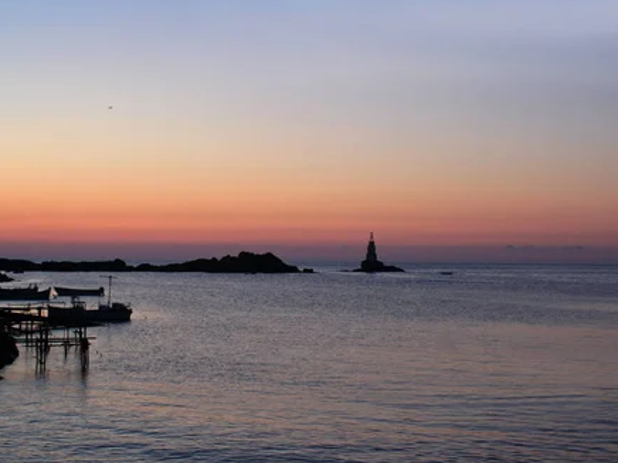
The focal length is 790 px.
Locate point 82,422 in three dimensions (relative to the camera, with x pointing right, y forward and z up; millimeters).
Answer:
(-7406, 26419, -6291)

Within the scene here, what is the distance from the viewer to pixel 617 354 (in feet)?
141

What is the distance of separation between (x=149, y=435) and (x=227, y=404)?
5459 mm

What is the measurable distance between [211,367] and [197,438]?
15.8 m

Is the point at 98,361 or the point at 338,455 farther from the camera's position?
the point at 98,361

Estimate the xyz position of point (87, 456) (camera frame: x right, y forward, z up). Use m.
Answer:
(-6.06, 22.01, -6.17)

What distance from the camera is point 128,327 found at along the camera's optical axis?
62957 millimetres

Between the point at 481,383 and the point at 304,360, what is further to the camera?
the point at 304,360

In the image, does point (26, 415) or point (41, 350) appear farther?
point (41, 350)

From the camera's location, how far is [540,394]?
100ft

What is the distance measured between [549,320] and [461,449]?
4715 cm

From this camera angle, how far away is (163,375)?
36.7 meters

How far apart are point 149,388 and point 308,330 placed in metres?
27.9

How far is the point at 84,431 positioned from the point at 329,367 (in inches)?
646

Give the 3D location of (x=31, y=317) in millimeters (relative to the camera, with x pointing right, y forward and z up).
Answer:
(-16323, 47687, -5119)

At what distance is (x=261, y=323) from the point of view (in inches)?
2645

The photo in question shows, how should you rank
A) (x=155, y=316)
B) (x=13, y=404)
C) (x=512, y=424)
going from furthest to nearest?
(x=155, y=316), (x=13, y=404), (x=512, y=424)

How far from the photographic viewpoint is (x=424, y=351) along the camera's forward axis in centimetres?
4552

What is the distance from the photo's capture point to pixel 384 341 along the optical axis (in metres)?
51.5

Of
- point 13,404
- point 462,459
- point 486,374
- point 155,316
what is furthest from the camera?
point 155,316

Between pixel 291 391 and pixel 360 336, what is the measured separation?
23370 mm

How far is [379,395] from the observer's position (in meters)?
31.0

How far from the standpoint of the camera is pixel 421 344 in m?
49.5
